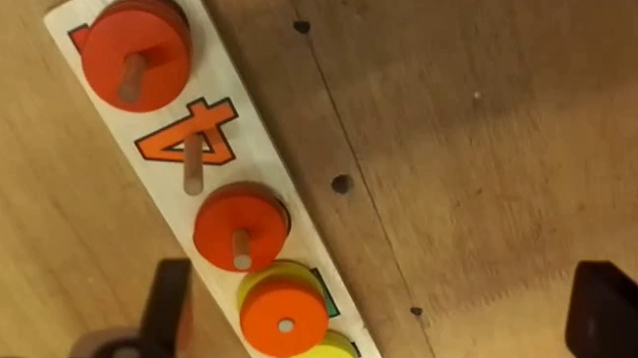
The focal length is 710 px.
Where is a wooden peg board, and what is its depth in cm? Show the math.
Location: (262, 155)
Edges: (165, 221), (282, 160)
Size in pixels = √((282 − 165)² + (221 − 160)²) = 132 px
True size ≈ 5.6 cm
Depth = focal length × true size / size in pixels = 710 × 5.6 / 132 = 30.1 cm
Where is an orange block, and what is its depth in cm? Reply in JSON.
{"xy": [284, 317], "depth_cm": 28.8}
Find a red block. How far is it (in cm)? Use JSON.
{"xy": [242, 227], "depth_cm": 27.8}
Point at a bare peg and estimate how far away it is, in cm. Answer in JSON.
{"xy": [194, 165], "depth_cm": 26.5}
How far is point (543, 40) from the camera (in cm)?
27.5
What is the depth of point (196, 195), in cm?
29.0
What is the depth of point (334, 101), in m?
0.28
